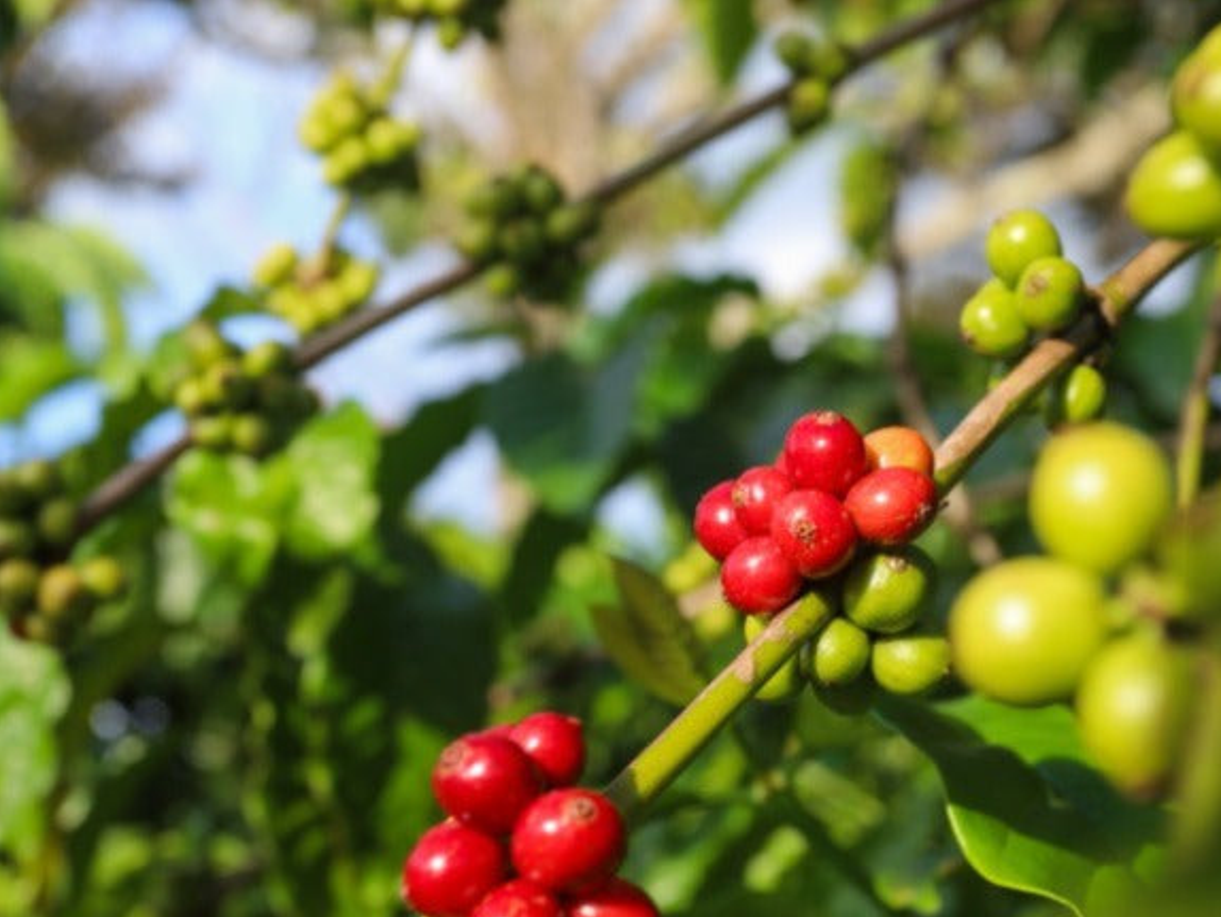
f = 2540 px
Prompt: What distance separates the cluster of green coffee cherries at (x=1124, y=605) from the green leaf at (x=1022, y=794)?
Response: The segment joining the cluster of green coffee cherries at (x=1124, y=605) and the green leaf at (x=1022, y=794) has a length of 0.127 meters.

Prompt: From the camera, how far is the spot at pixel (x=1171, y=194)?
Response: The spot at pixel (x=1171, y=194) lies at roughly 0.264 meters from the camera.

Prompt: please estimate depth for the cluster of green coffee cherries at (x=1124, y=605)
Response: Measured from the camera, the cluster of green coffee cherries at (x=1124, y=605) is 0.237 meters away.

Prompt: please estimate depth for the cluster of red coffee cherries at (x=530, y=860)
Response: The distance from the camera to the cluster of red coffee cherries at (x=530, y=860) is 0.290 meters.

